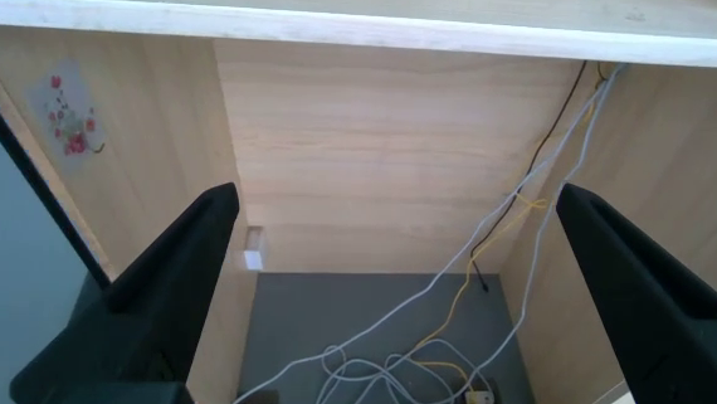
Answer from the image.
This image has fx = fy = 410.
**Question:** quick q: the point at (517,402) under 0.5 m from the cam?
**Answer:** No

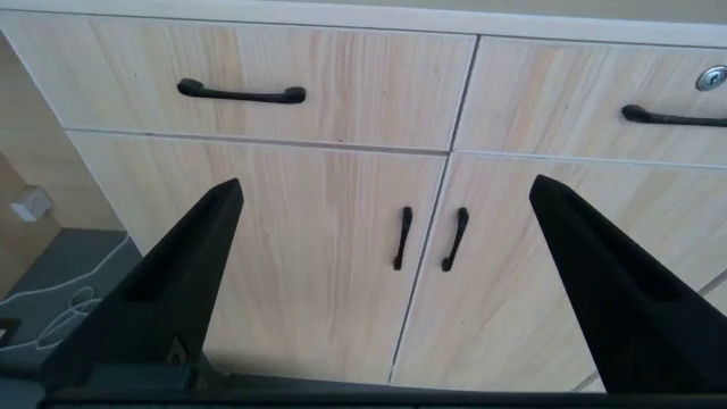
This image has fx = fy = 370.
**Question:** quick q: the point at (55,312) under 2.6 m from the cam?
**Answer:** Yes

